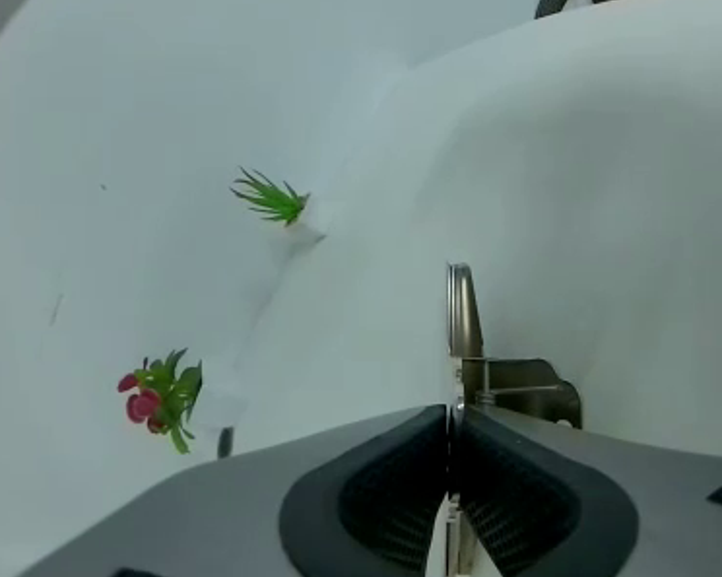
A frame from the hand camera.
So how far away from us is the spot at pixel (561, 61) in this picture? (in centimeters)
19.3 cm from the camera.
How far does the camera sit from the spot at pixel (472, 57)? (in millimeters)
Maybe 328 mm.
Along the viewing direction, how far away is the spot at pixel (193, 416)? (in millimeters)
Roughly 371 mm.
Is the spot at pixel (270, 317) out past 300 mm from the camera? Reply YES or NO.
YES
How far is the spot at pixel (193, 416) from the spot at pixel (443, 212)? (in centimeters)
Approximately 39.7 cm.
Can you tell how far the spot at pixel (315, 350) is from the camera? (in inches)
12.2 in or so.
